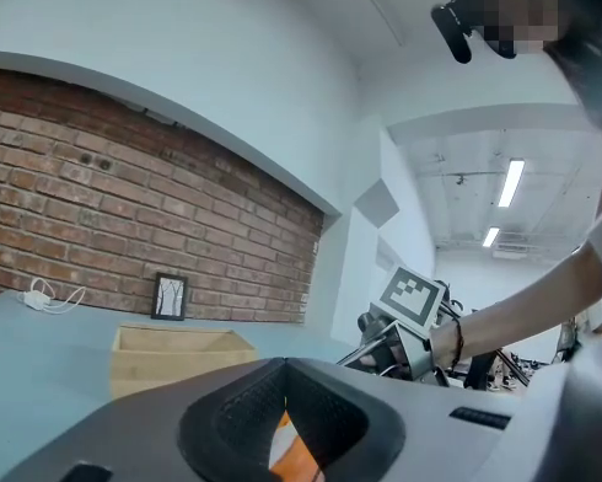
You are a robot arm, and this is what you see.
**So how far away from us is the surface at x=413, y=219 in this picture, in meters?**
About 2.599 meters.

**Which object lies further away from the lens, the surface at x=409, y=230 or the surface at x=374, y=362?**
The surface at x=409, y=230.

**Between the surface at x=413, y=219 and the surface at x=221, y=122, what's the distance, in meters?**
About 2.814 meters.

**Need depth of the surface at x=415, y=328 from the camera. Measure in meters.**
About 0.150 meters.

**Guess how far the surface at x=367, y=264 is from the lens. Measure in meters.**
About 1.189 meters.

